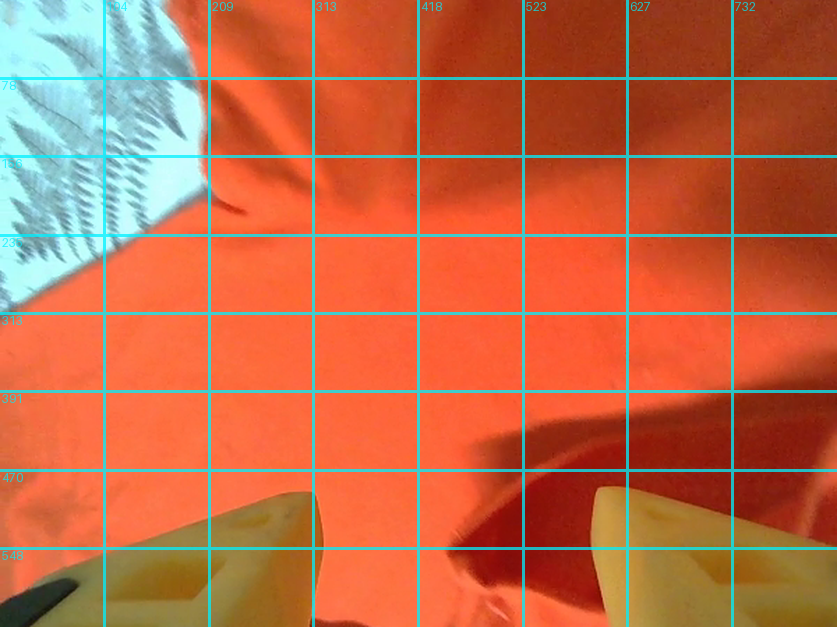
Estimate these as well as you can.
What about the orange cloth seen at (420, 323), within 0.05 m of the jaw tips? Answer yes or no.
No.
